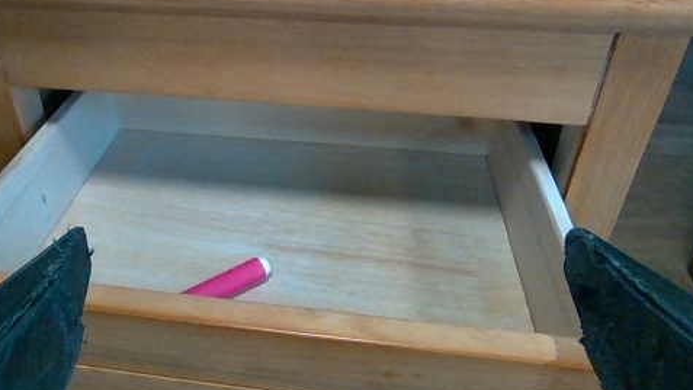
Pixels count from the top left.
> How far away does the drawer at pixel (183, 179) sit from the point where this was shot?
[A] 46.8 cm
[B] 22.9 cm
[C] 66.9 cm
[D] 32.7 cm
A
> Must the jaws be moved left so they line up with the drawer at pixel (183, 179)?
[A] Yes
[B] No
A
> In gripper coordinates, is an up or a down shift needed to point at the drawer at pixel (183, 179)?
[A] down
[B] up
A
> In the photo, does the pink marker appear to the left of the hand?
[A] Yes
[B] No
A
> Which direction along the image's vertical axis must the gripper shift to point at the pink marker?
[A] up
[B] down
B
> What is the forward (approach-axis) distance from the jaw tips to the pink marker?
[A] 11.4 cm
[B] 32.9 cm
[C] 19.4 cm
C
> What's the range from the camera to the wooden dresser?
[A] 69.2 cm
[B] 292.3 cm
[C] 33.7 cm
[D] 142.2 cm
C
